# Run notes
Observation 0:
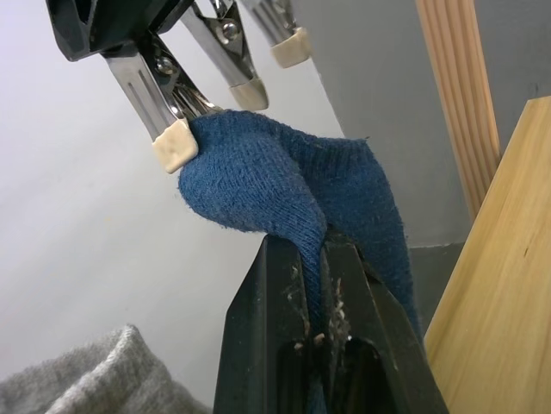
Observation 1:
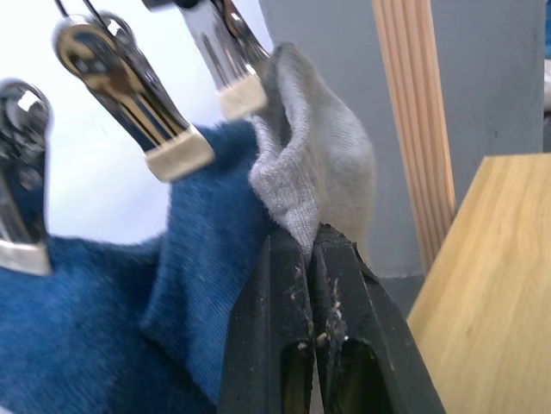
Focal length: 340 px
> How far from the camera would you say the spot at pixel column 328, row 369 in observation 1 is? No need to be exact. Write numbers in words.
six centimetres
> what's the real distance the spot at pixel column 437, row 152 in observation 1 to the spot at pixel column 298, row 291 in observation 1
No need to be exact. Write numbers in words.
thirty-one centimetres
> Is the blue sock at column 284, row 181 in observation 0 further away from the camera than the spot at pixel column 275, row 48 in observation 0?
no
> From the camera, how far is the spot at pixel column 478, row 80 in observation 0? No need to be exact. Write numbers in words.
thirty-two centimetres
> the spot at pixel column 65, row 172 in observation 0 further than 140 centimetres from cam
no
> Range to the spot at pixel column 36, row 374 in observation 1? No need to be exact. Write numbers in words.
seven centimetres
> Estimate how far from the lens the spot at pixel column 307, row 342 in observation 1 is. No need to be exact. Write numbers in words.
six centimetres
